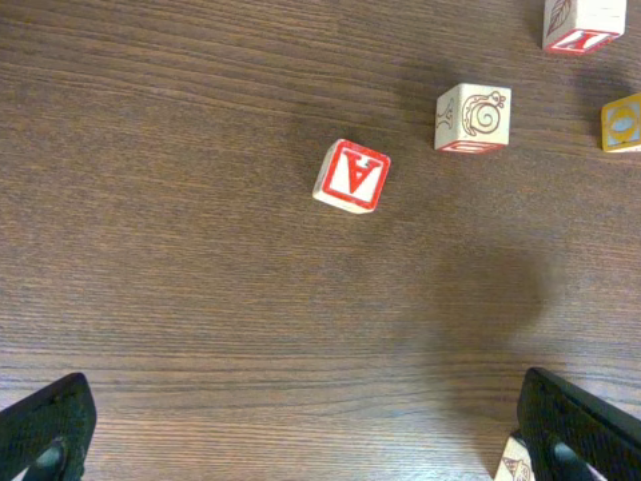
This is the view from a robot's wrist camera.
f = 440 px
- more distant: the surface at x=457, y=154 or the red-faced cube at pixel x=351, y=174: the surface at x=457, y=154
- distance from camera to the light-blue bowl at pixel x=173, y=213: light-blue bowl not visible
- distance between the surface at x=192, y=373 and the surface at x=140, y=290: 5.5 centimeters
